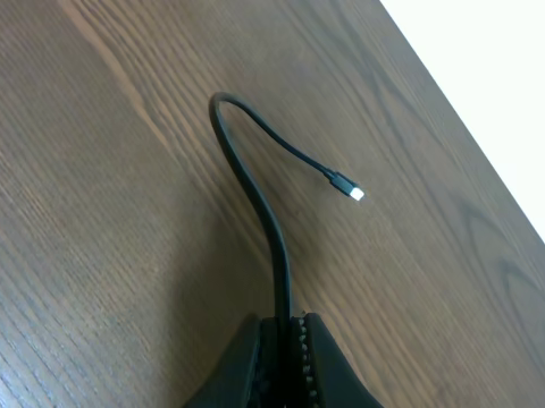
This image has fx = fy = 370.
Seen from the camera, point 447,202 lies at a depth of 41.1 cm.
The camera is separated from point 375,137 by 38.5 cm.
Weighing point 374,30 against point 461,342 for camera distance, the nearer is point 461,342.
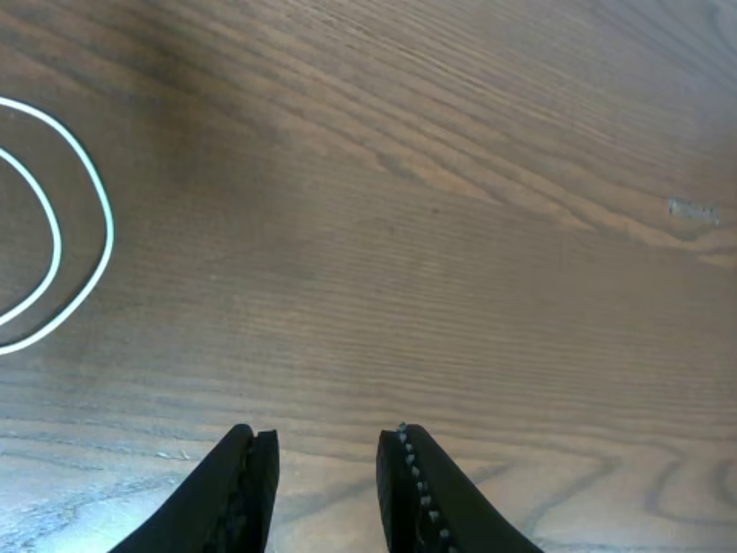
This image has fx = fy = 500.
Seen from the camera, point 553,114 lies at a depth of 40.7 cm.
The camera is separated from point 430,172 by 33.8 cm.
Weighing point 341,507 against point 605,152 for camera distance, the nearer is point 341,507.
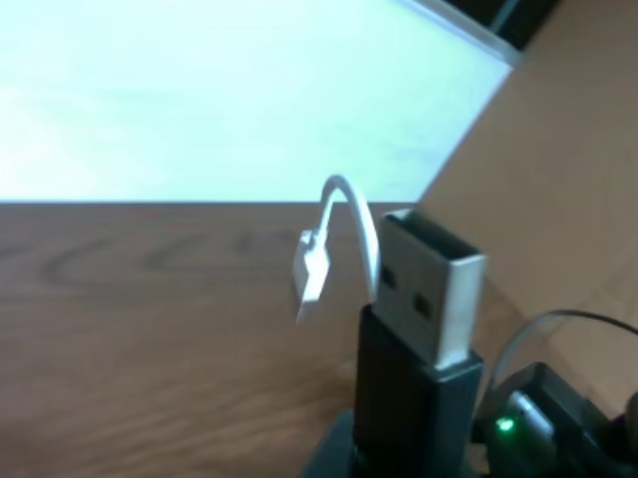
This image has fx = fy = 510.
Seen from the camera, point 25,386 lies at a depth of 42.9 cm.
The camera is separated from point 478,179 by 105.7 cm.
Weighing point 220,322 against point 577,449 for camera distance, the nearer is point 577,449.
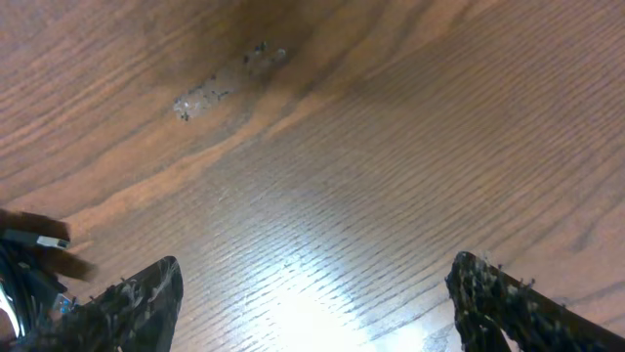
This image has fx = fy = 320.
Seen from the camera, point 261,162 lies at a depth of 21.3 cm.
The camera is separated from point 294,92 by 21.0 cm.
Weighing point 150,290 against point 328,42 for camera distance, the nearer is point 150,290.
